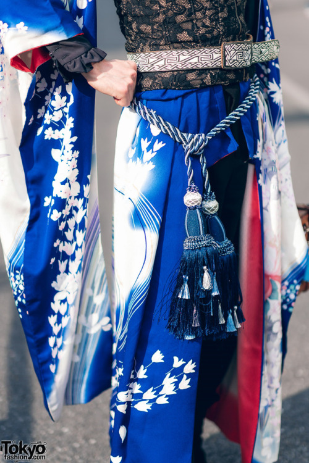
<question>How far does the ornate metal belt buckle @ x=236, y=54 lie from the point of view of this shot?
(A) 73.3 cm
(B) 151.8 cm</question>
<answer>B</answer>
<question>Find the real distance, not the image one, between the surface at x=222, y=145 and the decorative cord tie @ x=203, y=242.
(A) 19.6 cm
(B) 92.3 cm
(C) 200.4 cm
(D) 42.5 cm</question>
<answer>A</answer>
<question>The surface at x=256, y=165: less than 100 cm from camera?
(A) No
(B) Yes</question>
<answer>A</answer>
